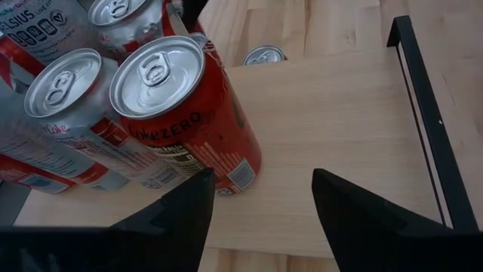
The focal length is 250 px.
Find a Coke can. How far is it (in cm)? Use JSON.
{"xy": [175, 101], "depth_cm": 11.0}
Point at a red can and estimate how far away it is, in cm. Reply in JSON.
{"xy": [19, 173], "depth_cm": 21.4}
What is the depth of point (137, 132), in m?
0.12
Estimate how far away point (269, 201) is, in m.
0.20
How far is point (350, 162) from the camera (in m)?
0.20
